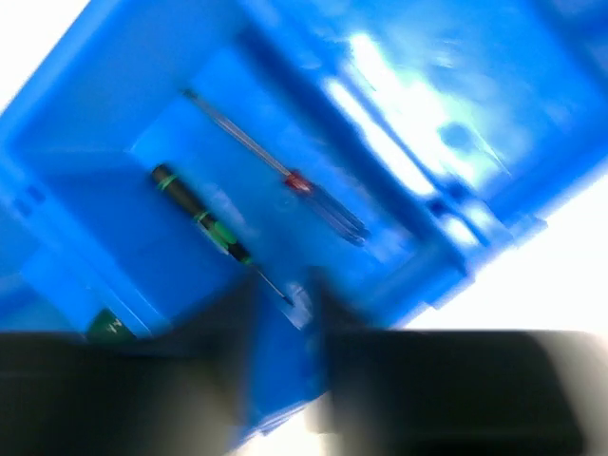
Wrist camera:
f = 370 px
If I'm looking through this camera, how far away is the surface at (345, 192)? Around 27.7 centimetres.
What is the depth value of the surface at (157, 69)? Depth: 22.9 centimetres.
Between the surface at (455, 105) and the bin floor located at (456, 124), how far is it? Looks like 1.3 centimetres.
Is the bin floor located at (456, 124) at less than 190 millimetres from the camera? Nope.
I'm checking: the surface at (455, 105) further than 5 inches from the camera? Yep.
